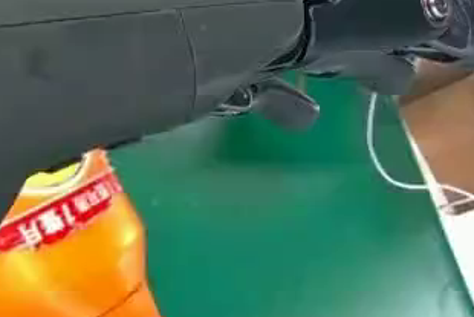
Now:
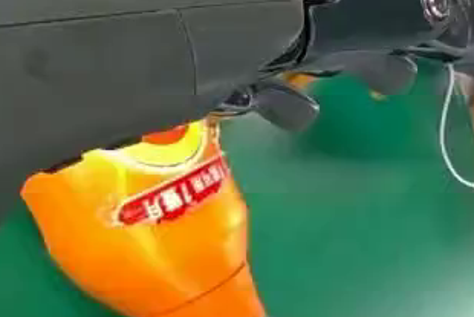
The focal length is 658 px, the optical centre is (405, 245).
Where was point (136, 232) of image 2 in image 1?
[13, 258]
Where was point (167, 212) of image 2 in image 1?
[47, 235]
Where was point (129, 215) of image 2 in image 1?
[3, 241]
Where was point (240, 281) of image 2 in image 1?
[139, 301]
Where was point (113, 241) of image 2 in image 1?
out of view
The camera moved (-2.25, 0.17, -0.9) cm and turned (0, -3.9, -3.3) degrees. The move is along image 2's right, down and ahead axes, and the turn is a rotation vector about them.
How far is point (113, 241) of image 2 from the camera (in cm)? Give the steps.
Match in image 1: out of view, so can't triangulate
Estimated depth ≈ 26.1 cm
